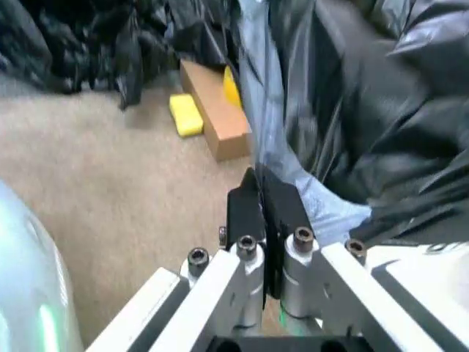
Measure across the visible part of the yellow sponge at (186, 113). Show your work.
Real size ~ 7.0 cm
Edge pixels: (173, 118), (198, 110)
Size in the image = sqrt((198 - 173)**2 + (118 - 110)**2) = 26 px
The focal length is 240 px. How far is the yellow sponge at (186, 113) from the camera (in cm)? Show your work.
Distance = focal length * real size / size in the image = 240 * 7.0 / 26 = 64.6 cm
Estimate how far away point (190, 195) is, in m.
0.547
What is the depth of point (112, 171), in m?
0.525
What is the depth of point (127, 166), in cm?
54.1
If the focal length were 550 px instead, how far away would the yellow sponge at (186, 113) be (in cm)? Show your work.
Distance = focal length * real size / size in the image = 550 * 7.0 / 26 = 148.1 cm
